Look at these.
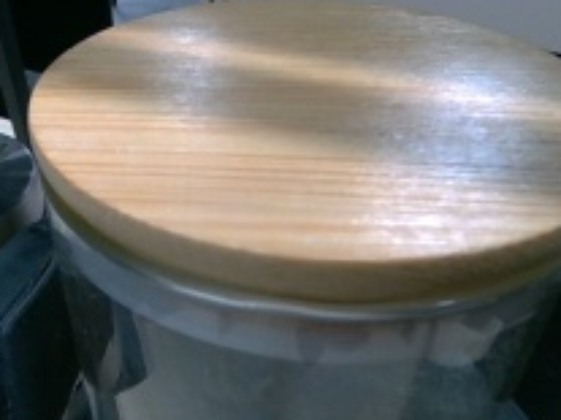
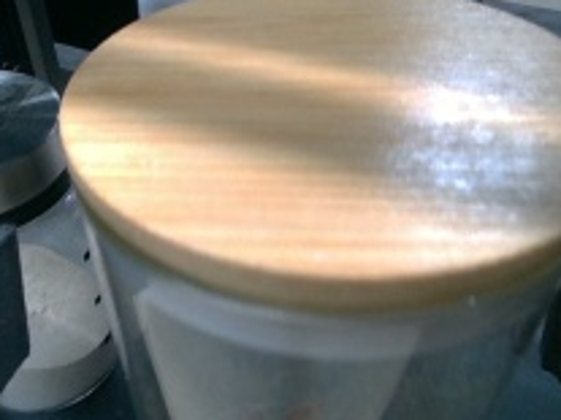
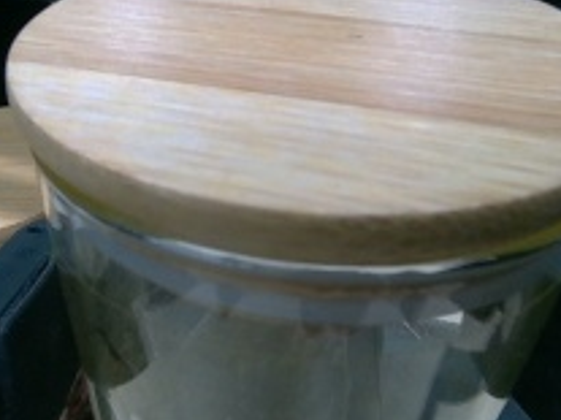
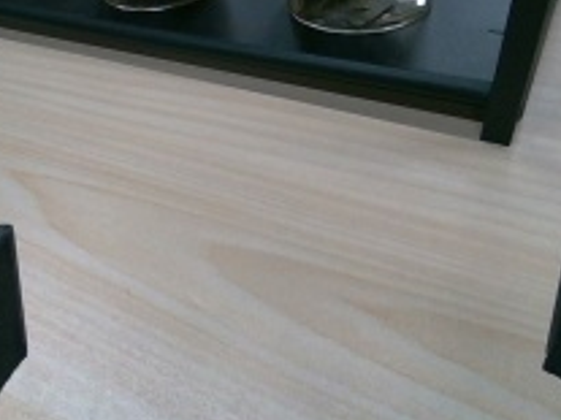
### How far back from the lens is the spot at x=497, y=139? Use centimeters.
Its depth is about 21.0 cm.

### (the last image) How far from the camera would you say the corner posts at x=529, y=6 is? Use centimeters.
Close to 17.8 cm.

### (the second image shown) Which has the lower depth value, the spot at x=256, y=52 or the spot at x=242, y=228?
The spot at x=242, y=228, it seems.

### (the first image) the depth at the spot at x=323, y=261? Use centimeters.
I'd say 4.4 cm.

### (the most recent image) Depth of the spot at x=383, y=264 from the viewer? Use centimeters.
The spot at x=383, y=264 sits about 17.4 cm away.

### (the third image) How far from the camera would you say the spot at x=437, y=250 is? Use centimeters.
That's 4.6 cm.

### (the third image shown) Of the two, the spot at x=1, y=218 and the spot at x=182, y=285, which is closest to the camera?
The spot at x=182, y=285 is the nearer one.

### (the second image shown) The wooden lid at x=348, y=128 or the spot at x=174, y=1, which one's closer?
The wooden lid at x=348, y=128 is the nearer one.

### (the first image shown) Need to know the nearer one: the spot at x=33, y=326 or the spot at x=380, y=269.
The spot at x=380, y=269, by the look of it.

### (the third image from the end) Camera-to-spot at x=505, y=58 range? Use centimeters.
Maybe 7.9 cm.

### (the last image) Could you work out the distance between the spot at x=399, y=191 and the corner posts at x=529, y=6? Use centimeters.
Best guess: 6.6 cm.

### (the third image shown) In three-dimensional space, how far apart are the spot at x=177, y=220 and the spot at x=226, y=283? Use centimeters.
I get 0.7 cm.

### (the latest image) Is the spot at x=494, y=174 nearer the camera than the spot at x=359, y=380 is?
nope

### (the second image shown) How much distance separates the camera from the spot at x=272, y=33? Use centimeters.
The depth is 8.4 cm.

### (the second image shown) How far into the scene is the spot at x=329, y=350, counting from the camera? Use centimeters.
That's 5.6 cm.

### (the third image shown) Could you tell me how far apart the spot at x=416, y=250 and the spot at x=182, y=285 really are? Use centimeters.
That's roughly 1.9 cm.

